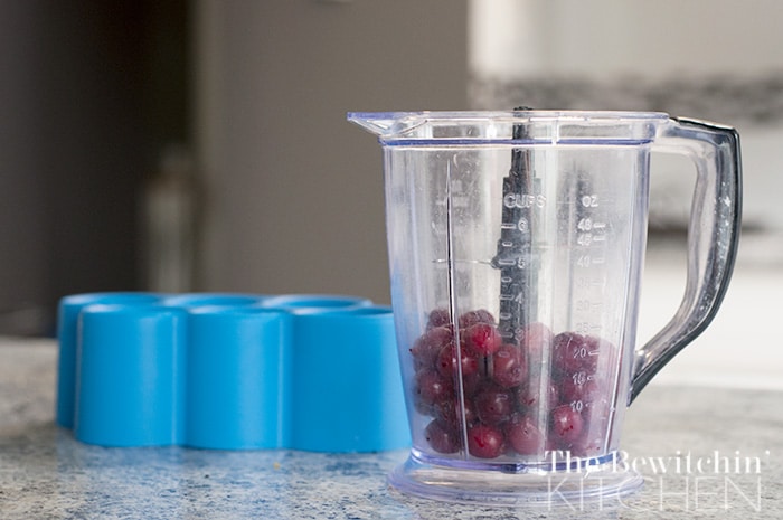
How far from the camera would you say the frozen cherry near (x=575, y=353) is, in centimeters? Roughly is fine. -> 89 centimeters
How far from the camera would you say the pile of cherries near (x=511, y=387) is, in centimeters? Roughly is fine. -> 88 centimeters
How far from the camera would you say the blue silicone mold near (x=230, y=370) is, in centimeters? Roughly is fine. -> 101 centimeters
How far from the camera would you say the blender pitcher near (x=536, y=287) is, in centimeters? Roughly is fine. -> 88 centimeters
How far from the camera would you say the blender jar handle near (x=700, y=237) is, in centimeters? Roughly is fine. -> 92 centimeters
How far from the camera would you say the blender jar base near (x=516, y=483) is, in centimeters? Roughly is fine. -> 88 centimeters
